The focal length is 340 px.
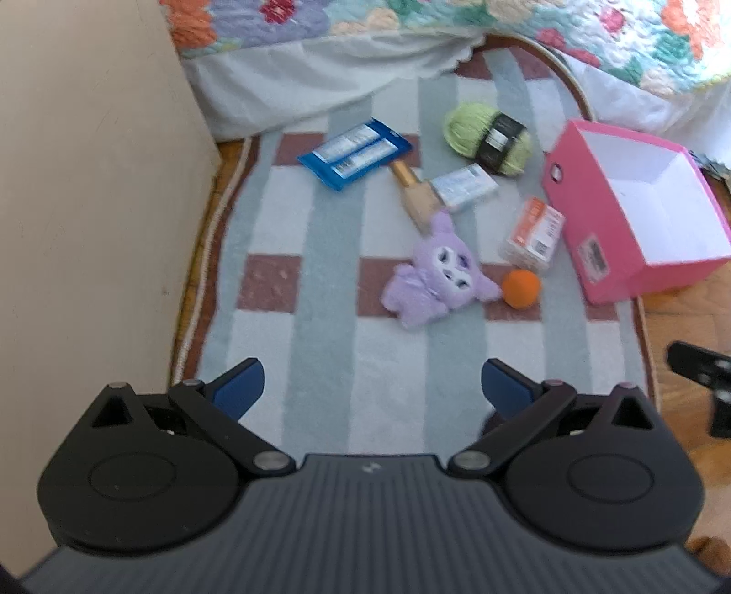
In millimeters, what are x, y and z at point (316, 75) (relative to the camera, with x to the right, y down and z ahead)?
(-76, -299, 426)

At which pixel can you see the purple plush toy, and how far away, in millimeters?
[434,278], 320 millimeters

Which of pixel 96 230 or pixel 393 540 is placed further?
pixel 96 230

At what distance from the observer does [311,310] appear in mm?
349

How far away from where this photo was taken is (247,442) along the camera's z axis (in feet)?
0.216

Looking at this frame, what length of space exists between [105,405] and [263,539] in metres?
0.062

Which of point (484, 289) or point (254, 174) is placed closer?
point (484, 289)

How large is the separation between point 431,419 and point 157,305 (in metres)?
0.295

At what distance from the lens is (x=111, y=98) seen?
0.191 meters

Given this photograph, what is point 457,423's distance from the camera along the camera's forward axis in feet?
0.985

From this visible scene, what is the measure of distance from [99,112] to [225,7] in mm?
235

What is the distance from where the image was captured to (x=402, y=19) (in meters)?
0.387

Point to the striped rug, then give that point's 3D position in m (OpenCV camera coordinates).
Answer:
[319, 365], at (-0.048, 0.082, 0.325)

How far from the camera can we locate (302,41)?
14.95 inches

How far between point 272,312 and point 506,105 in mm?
471

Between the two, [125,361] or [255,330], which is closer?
[125,361]

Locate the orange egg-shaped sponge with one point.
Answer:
(521,287)

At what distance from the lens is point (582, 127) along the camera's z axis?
13.10 inches

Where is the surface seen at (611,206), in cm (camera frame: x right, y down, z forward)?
(25.4, -7.9, 28.4)

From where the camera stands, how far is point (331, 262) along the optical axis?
14.64 inches
